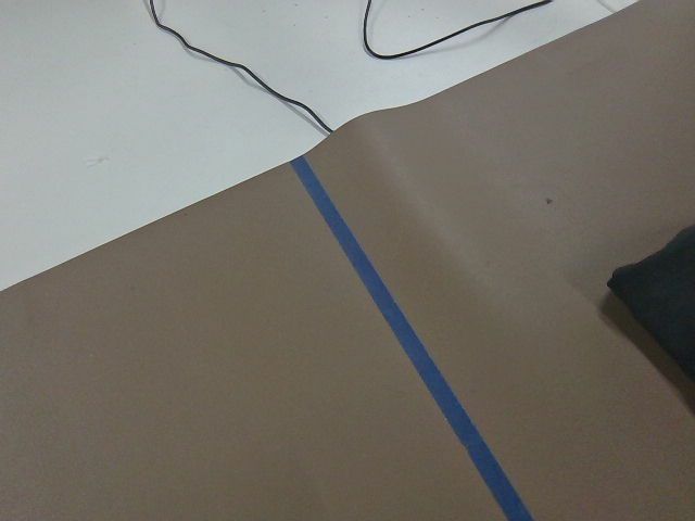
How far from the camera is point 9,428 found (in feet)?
0.91

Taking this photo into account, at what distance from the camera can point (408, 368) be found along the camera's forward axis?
27.0 centimetres

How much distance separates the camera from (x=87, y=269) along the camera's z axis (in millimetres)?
322

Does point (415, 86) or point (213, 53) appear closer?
point (415, 86)

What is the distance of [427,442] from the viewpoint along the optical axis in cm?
25.1

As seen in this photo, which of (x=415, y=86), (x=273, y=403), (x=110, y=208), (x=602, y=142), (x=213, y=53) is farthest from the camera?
(x=213, y=53)

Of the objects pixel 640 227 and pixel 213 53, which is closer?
pixel 640 227

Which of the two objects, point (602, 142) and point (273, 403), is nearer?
point (273, 403)

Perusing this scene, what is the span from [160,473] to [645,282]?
275mm

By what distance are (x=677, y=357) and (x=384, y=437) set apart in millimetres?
154

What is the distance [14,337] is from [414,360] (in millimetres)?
239

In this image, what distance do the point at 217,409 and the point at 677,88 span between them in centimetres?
36.6

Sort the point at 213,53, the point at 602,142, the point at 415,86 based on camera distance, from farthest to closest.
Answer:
the point at 213,53
the point at 415,86
the point at 602,142

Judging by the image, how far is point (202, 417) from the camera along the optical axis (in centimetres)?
26.9

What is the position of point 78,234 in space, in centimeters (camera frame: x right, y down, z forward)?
(-24.9, -2.6, 46.7)

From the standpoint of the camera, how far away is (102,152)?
518 millimetres

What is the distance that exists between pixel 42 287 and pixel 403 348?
229 millimetres

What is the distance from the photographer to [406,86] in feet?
1.72

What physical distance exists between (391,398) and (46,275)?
23.2 cm

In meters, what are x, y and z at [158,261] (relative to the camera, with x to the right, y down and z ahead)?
(-0.120, -0.002, 0.320)

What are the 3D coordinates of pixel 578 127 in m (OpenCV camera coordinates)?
(0.155, -0.092, 0.340)

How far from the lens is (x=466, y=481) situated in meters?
0.24

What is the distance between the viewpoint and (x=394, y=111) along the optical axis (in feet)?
1.18
